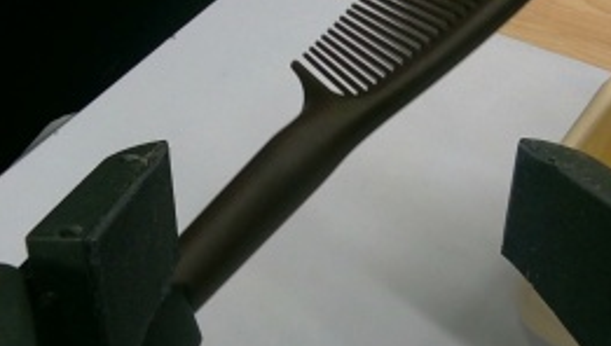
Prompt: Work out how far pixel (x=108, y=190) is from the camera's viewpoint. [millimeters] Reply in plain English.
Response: The estimated depth of pixel (x=108, y=190) from the camera is 82 mm.

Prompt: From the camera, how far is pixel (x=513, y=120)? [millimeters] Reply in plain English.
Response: The camera depth at pixel (x=513, y=120) is 310 mm.

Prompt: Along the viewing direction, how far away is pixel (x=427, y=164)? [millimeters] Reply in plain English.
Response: Pixel (x=427, y=164) lies at roughly 305 mm from the camera.

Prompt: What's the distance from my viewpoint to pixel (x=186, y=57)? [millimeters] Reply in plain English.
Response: From where the picture was taken, pixel (x=186, y=57) is about 415 mm away.

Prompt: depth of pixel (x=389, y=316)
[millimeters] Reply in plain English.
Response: In camera coordinates, pixel (x=389, y=316) has a depth of 257 mm.

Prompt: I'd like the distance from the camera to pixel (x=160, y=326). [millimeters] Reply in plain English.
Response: From the viewpoint of this photo, pixel (x=160, y=326) is 128 mm away.

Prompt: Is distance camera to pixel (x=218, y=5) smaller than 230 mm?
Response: no

